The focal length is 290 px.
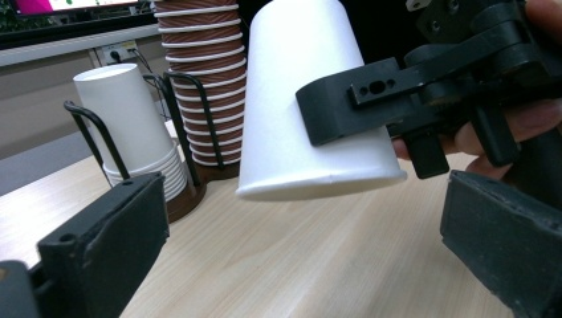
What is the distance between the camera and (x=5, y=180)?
5.084 ft

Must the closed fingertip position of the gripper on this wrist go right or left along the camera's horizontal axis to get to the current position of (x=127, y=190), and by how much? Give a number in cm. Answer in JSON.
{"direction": "left", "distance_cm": 5.1}

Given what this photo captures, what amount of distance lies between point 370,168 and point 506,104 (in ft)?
0.282

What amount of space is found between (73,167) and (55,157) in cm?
165.4

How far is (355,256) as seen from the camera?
23.6 cm

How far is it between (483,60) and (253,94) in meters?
0.086

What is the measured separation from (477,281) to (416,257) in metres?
0.042

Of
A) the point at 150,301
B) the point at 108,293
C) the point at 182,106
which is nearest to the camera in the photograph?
the point at 108,293

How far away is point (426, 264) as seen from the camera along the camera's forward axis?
223mm

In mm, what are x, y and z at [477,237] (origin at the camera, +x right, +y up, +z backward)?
(54, -21, -78)

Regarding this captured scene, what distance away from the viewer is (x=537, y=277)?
0.202 ft

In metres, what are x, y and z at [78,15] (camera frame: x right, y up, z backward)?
(-1.073, 0.767, -1.516)

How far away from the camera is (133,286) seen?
74mm

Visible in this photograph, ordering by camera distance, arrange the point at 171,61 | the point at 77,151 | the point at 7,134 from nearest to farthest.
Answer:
the point at 171,61
the point at 7,134
the point at 77,151

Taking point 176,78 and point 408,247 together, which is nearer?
point 408,247

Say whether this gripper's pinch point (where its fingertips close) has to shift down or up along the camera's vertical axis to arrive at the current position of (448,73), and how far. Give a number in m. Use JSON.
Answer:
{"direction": "up", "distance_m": 0.037}

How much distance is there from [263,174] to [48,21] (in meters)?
1.900

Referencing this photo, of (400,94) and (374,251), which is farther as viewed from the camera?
(374,251)

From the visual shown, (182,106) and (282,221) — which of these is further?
(182,106)

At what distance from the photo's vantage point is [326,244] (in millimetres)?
250

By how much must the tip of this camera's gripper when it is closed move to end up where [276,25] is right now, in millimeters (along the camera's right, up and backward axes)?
(-12, 70, -22)

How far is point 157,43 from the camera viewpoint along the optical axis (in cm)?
154.0

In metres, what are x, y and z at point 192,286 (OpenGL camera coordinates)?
(-0.070, -0.101, -0.228)

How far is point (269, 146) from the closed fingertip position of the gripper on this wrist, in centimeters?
1.9

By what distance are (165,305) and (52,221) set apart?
0.196 meters

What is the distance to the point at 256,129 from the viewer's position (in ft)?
0.398

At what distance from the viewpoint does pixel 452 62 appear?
0.096 meters
